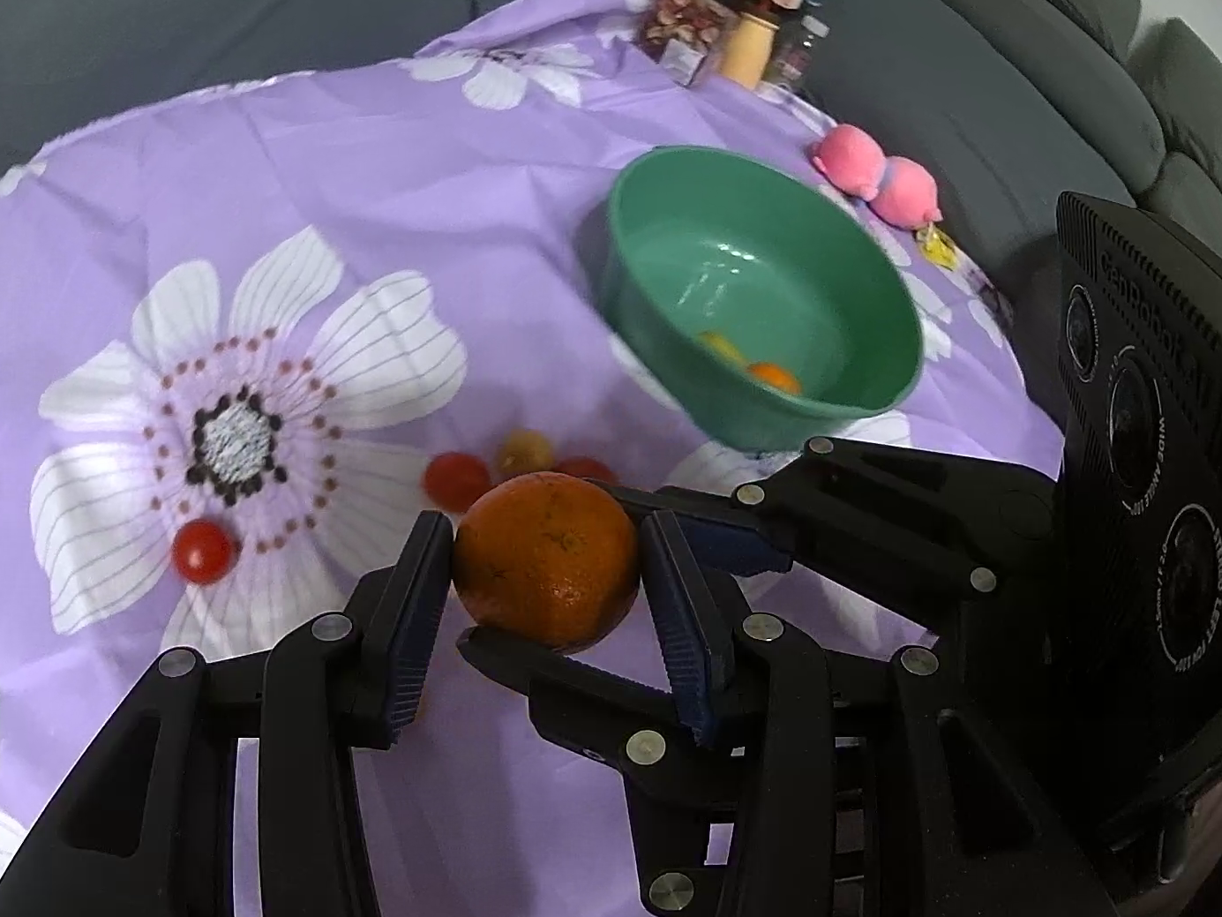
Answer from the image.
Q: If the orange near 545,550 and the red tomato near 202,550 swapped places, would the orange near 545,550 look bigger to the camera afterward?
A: no
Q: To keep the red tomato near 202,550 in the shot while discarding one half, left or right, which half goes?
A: right
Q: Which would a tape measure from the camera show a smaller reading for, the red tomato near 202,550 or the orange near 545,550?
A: the orange
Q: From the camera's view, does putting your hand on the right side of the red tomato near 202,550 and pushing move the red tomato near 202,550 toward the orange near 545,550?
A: no
